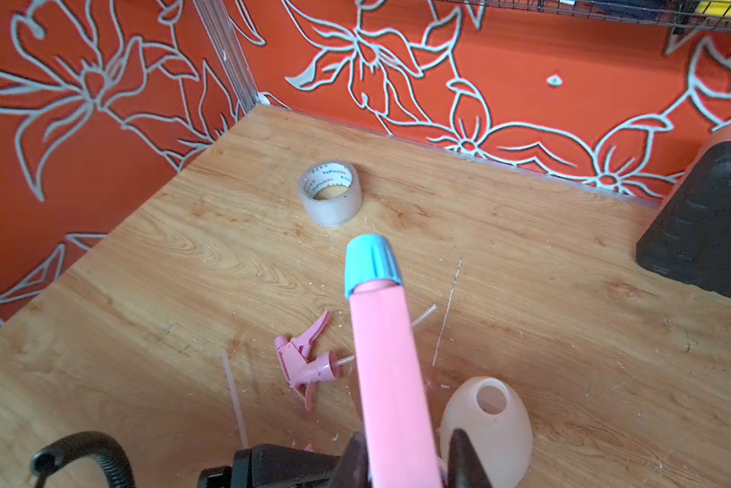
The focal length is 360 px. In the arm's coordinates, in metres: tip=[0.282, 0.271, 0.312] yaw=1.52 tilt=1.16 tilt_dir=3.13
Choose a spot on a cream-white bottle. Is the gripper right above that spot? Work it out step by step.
Cream-white bottle: pixel (488, 428)
Where the gripper would land: (412, 451)
Gap right in the picture: about 0.041 m
Gap up in the picture: about 0.047 m
Picture right, in the arm's axes = (cos(yaw), sin(yaw)) = (cos(1.52), sin(1.52)) = (0.051, 0.999)
Picture up, in the arm's axes = (-sin(yaw), cos(yaw)) = (-0.999, 0.051)
Move = gap right * picture right + gap up * picture up = 0.041 * (0.051, 0.999) + 0.047 * (-0.999, 0.051) = (-0.045, 0.043) m
Target = tip + move = (0.282, 0.271) + (-0.045, 0.043) = (0.237, 0.314) m
Distance to move = sqrt((-0.045)^2 + 0.043^2) = 0.062 m
Lined up (within 0.02 m)? 0.062 >= 0.02, so no
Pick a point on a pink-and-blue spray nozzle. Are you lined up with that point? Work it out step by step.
Pink-and-blue spray nozzle: pixel (387, 356)
Where the gripper would land: (412, 451)
Gap right in the picture: about -0.005 m
Gap up in the picture: about 0.016 m
Picture right, in the arm's axes = (cos(yaw), sin(yaw)) = (cos(1.52), sin(1.52)) = (0.051, 0.999)
Picture up, in the arm's axes = (-sin(yaw), cos(yaw)) = (-0.999, 0.051)
Move = gap right * picture right + gap up * picture up = -0.005 * (0.051, 0.999) + 0.016 * (-0.999, 0.051) = (-0.016, -0.004) m
Target = tip + move = (0.282, 0.271) + (-0.016, -0.004) = (0.266, 0.267) m
Distance to move = sqrt((-0.016)^2 + (-0.004)^2) = 0.016 m
Lined up (within 0.02 m)? 0.016 < 0.02, so yes
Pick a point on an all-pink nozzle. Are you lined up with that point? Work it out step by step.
All-pink nozzle: pixel (301, 362)
Where the gripper would land: (412, 451)
Gap right in the picture: about -0.150 m
Gap up in the picture: about 0.145 m
Picture right, in the arm's axes = (cos(yaw), sin(yaw)) = (cos(1.52), sin(1.52)) = (0.051, 0.999)
Picture up, in the arm's axes = (-sin(yaw), cos(yaw)) = (-0.999, 0.051)
Move = gap right * picture right + gap up * picture up = -0.150 * (0.051, 0.999) + 0.145 * (-0.999, 0.051) = (-0.153, -0.142) m
Target = tip + move = (0.282, 0.271) + (-0.153, -0.142) = (0.129, 0.129) m
Distance to move = sqrt((-0.153)^2 + (-0.142)^2) = 0.209 m
Lined up (within 0.02 m)? 0.209 >= 0.02, so no
